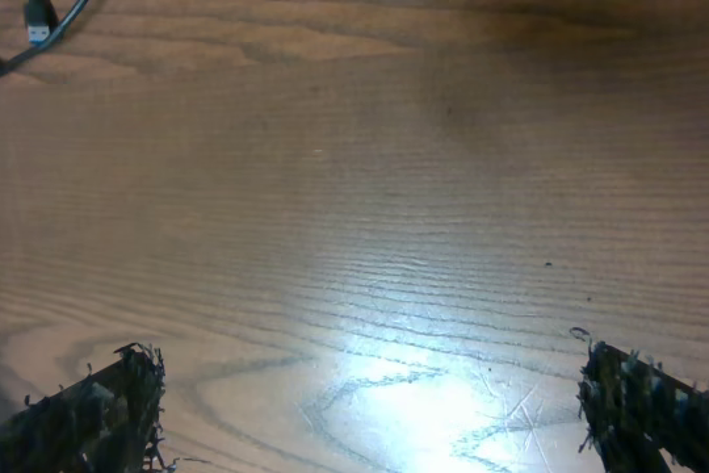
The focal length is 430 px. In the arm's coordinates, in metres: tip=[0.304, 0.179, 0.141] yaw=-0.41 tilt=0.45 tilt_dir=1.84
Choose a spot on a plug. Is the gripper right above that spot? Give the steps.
Plug: pixel (42, 28)
Where the gripper would land: (441, 275)
Offset right in the image ≈ -0.269 m
Offset up in the image ≈ 0.158 m
Image right, in the arm's axes = (cos(yaw), sin(yaw)) = (cos(-0.41), sin(-0.41)) = (0.917, -0.399)
Image up, in the arm's axes = (-sin(yaw), cos(yaw)) = (0.399, 0.917)
Move = offset right × image right + offset up × image up = -0.269 × (0.917, -0.399) + 0.158 × (0.399, 0.917) = (-0.184, 0.252) m
Target = tip + move = (0.304, 0.179) + (-0.184, 0.252) = (0.120, 0.431) m
Distance to move = √((-0.184)² + 0.252²) = 0.312 m
Lined up (within 0.02 m)? 0.312 ≥ 0.02, so no
